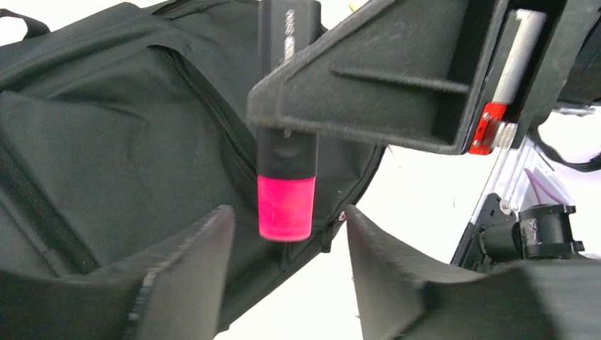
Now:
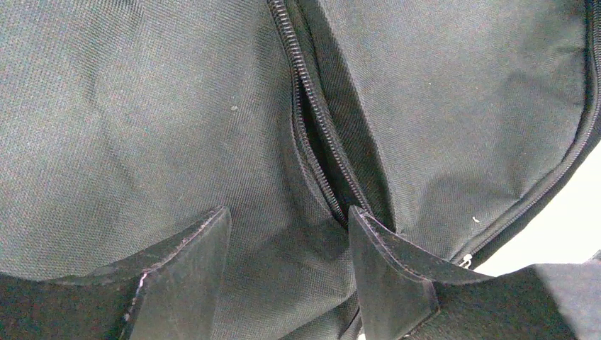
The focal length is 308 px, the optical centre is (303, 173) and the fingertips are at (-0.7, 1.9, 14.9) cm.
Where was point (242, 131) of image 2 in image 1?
[203, 163]
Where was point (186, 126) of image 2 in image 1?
[174, 165]
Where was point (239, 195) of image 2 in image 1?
[206, 195]
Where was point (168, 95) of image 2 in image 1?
[164, 153]
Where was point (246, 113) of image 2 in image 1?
[203, 154]
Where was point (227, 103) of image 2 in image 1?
[193, 152]
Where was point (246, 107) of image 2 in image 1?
[202, 151]
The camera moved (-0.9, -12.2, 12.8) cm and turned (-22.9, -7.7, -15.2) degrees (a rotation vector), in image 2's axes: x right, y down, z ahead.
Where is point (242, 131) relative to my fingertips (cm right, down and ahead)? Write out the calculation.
Match in image 1: (203, 163)
Lens distortion: small
With the camera's turn undone = (203, 163) rotated by (22.9, 7.7, 15.2) degrees = (262, 11)
Parallax in y = 11 − 131 = -120 px
Pixels from centre = 11 − 173 = -162 px
Depth = (focal length × move down − pixels from centre × move ahead) / parallax = (308 × (-12.2) − (-162) × 12.8) / (-120) = (-3757.6 − (-2073.6)) / (-120) = -1684 / (-120) = 14.0 cm
Right of the camera = (x − centre x) × depth / focal length = (242 − 303) × 14.0 / 308 = -2.8 cm
Down from the camera = (y − centre y) × depth / focal length = (131 − 173) × 14.0 / 308 = -1.9 cm
Offset = (right, down, depth) − fingertips = (-2.8, -1.9, 14.0) − (-0.7, 1.9, 14.9) = (-2.1, -3.8, -0.9) cm
Between the fingers? no
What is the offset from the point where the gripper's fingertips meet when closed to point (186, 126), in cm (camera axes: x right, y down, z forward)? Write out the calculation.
Match in image 1: (174, 165)
Lens distortion: small
With the camera's turn undone = (174, 165) rotated by (22.9, 7.7, 15.2) degrees = (233, 6)
Parallax in y = 6 − 126 = -120 px
Pixels from centre = 6 − 173 = -167 px
Depth = (focal length × move down − pixels from centre × move ahead) / parallax = (308 × (-12.2) − (-167) × 12.8) / (-120) = (-3757.6 − (-2137.6)) / (-120) = -1620 / (-120) = 13.5 cm
Right of the camera = (x − centre x) × depth / focal length = (186 − 303) × 13.5 / 308 = -5.1 cm
Down from the camera = (y − centre y) × depth / focal length = (126 − 173) × 13.5 / 308 = -2.1 cm
Offset = (right, down, depth) − fingertips = (-5.1, -2.1, 13.5) − (-0.7, 1.9, 14.9) = (-4.4, -4.0, -1.4) cm
Between the fingers? no
